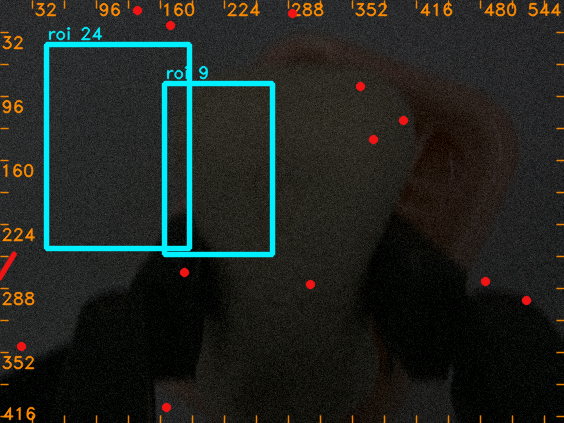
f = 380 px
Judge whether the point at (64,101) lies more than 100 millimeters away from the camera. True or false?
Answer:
True.
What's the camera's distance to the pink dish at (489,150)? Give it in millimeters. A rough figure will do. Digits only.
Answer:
113
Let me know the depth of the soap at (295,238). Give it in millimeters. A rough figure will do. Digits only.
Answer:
75
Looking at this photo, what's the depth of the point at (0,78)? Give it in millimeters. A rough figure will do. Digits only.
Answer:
175
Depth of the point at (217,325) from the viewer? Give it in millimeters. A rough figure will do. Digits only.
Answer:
87
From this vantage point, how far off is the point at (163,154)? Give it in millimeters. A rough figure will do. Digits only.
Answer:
159
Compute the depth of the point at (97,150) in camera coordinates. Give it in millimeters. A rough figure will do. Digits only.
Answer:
163
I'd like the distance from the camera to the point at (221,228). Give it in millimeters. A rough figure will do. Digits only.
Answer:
78
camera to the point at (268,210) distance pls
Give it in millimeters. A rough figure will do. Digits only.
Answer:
74
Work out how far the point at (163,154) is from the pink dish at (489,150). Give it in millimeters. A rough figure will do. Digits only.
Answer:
119
